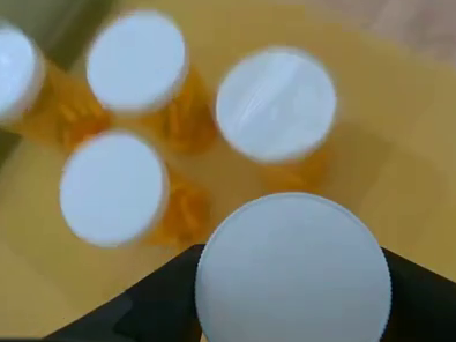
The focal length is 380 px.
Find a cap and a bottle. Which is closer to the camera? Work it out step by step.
Cap: pixel (293, 275), depth ≈ 8.2 cm
Bottle: pixel (146, 83), depth ≈ 15.4 cm
Comparison: 8.2 < 15.4
Closer: cap
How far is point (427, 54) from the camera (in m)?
0.204
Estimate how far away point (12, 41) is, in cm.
17.2
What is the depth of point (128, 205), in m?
0.142
